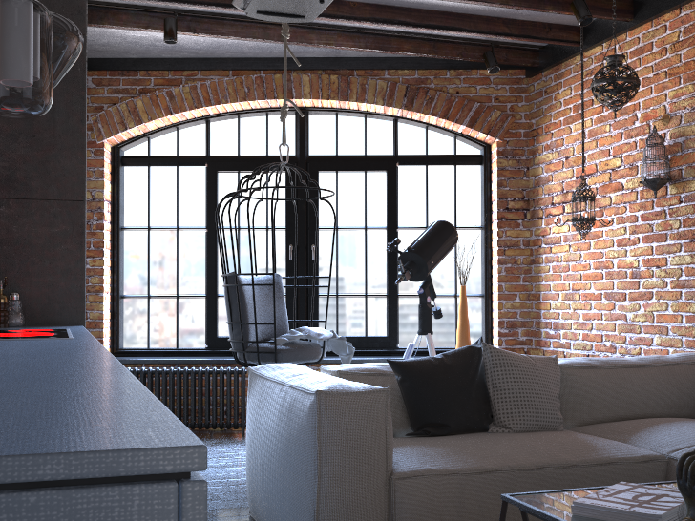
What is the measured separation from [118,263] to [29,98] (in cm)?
422

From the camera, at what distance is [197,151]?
1724 inches

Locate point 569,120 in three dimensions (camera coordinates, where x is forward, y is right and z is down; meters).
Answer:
(5.81, 1.50, -0.95)

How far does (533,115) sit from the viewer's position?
6.25 metres

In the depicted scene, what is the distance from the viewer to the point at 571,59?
580 centimetres

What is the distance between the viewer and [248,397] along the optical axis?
3602 mm

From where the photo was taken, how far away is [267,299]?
494 centimetres

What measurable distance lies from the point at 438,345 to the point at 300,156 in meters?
37.9

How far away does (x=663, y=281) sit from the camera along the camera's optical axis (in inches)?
193

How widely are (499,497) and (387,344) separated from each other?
11.7ft

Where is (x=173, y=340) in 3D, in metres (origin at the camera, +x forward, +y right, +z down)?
(43.14, -8.95, 4.09)

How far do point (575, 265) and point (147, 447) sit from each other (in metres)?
5.42

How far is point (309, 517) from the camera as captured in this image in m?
2.75

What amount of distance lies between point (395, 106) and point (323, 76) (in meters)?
0.58

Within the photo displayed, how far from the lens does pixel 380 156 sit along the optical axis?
654 cm

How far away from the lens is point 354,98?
6.25 metres

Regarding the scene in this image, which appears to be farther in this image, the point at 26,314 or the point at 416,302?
the point at 416,302

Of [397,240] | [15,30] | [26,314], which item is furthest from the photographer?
[397,240]

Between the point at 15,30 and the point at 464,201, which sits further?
the point at 464,201

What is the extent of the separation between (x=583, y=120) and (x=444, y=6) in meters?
1.10

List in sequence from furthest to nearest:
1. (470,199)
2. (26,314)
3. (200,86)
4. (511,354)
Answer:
(470,199), (200,86), (511,354), (26,314)

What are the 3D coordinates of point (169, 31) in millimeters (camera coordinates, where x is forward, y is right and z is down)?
(5156, -1085, -1391)

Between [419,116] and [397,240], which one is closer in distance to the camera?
[397,240]
